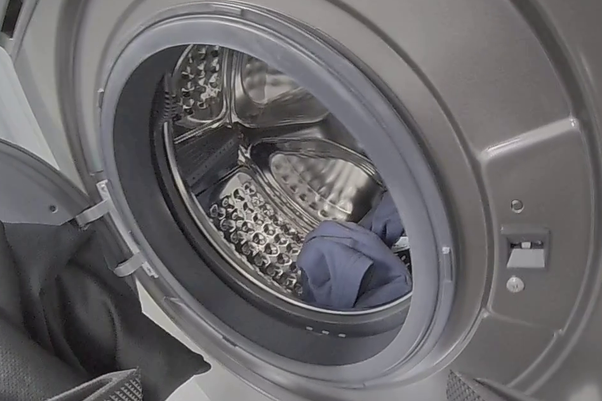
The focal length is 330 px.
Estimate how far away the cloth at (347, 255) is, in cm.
35.8
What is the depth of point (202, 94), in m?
0.521
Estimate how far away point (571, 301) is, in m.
0.117
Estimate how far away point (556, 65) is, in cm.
8.5
